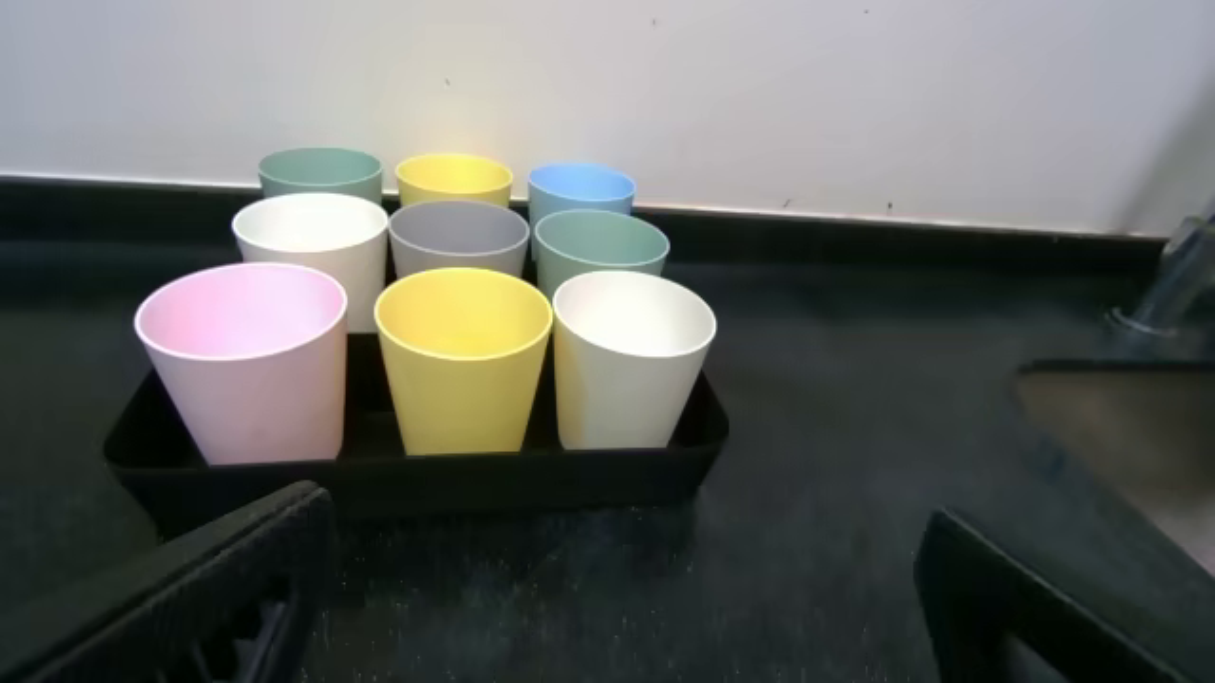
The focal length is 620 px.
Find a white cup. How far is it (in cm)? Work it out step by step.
Position in the image: (635, 331)
Edges: (632, 273), (637, 447)
Size in the image = √((637 − 632)² + (447 − 273)²) = 174 px
Actual size ≈ 8.4 cm
Distance = focal length × actual size / size in the image = 620 × 8.4 / 174 = 29.9 cm
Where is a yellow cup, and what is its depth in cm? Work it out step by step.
Position in the image: (462, 315)
Edges: (462, 268), (467, 452)
Size in the image = √((467 − 462)² + (452 − 268)²) = 184 px
Actual size ≈ 8.3 cm
Distance = focal length × actual size / size in the image = 620 × 8.3 / 184 = 28.0 cm
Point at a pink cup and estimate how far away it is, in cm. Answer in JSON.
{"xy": [242, 323], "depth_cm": 26.8}
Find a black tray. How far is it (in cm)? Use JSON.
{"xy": [382, 482], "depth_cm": 25.7}
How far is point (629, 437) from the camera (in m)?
0.276
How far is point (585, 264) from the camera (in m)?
0.312
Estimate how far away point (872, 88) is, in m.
0.477
